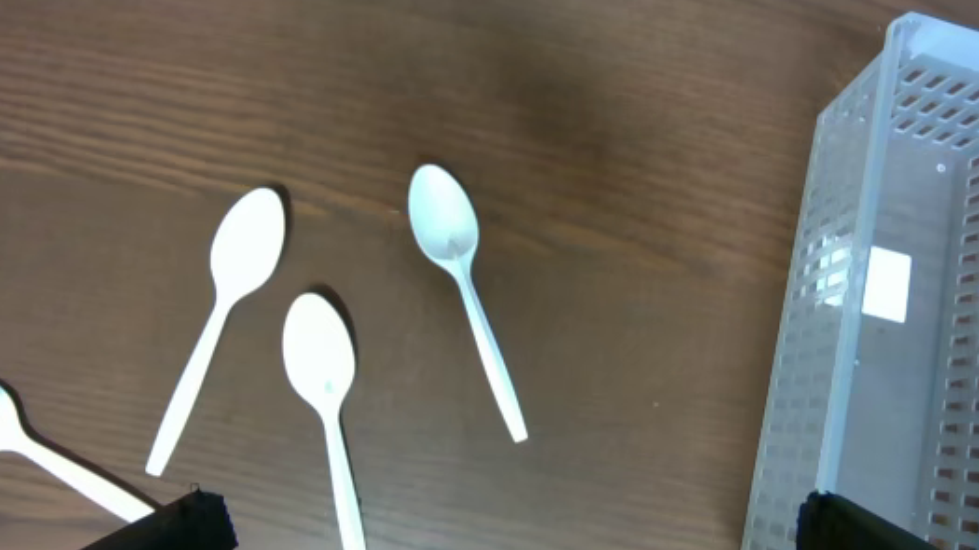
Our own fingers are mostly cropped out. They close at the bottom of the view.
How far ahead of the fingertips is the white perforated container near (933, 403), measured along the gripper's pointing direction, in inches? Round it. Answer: 9 in
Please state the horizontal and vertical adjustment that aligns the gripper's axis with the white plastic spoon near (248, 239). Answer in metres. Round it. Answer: left by 0.15 m, down by 0.04 m
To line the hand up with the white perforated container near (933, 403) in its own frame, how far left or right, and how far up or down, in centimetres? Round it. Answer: right by 26 cm, down by 14 cm
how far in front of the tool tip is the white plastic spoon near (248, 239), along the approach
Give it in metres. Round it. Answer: 0.26 m
